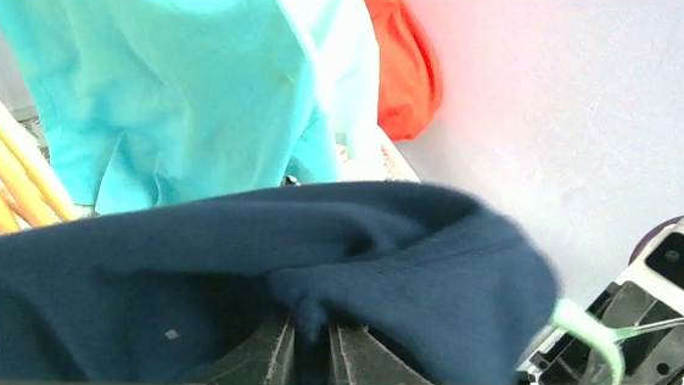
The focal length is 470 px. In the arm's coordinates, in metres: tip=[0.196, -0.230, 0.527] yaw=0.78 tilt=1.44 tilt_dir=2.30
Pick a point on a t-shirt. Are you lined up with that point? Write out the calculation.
T-shirt: pixel (168, 68)
Spot straight below the gripper: (307, 301)
Error right in the picture ≈ -0.076 m
Error up in the picture ≈ 0.299 m
Picture right, in the arm's axes = (cos(yaw), sin(yaw)) = (cos(0.78), sin(0.78)) = (0.711, 0.703)
Picture up, in the arm's axes = (-sin(yaw), cos(yaw)) = (-0.703, 0.711)
Move = error right * picture right + error up * picture up = -0.076 * (0.711, 0.703) + 0.299 * (-0.703, 0.711) = (-0.264, 0.159) m
Target = tip + move = (0.196, -0.230) + (-0.264, 0.159) = (-0.068, -0.071) m
Length of the move = sqrt((-0.264)^2 + 0.159^2) = 0.308 m
Lined up (within 0.02 m)? 0.308 >= 0.02, so no
